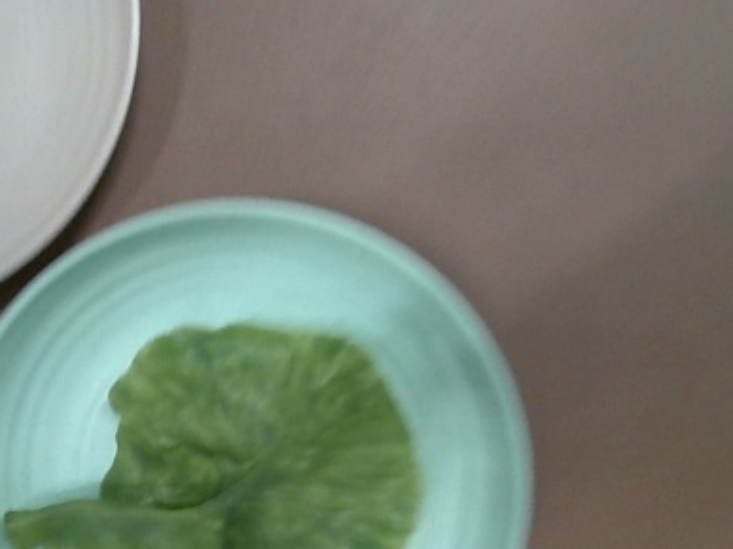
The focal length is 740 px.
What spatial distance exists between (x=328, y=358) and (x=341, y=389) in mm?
12

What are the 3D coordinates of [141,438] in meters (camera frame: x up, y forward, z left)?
(-0.057, 0.246, 0.079)

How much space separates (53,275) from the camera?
0.740ft

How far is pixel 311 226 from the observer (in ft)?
0.794

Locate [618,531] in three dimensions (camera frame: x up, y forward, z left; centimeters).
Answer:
(-9.8, 28.4, -9.5)

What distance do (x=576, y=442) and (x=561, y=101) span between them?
0.411 ft

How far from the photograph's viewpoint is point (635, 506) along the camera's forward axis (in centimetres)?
28.4

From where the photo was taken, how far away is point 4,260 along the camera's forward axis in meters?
0.235

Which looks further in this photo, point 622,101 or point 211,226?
point 622,101

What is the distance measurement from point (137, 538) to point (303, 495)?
0.059m

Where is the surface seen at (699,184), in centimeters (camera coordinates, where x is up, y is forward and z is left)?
(3.2, 28.6, -12.1)

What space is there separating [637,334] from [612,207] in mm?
48

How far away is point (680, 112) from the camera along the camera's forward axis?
28.4cm

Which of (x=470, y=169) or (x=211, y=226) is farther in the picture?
(x=470, y=169)

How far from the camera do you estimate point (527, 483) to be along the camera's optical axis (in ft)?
0.823

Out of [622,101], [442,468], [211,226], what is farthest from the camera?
[622,101]

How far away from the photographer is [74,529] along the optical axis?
23.8 centimetres

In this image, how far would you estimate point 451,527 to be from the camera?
25.9cm

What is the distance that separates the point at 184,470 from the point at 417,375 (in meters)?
0.088

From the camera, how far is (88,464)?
24.7cm

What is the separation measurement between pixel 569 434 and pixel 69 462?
0.603 ft

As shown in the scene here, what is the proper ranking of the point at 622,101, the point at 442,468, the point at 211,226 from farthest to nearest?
the point at 622,101 > the point at 442,468 > the point at 211,226

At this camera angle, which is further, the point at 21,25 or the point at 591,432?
the point at 591,432
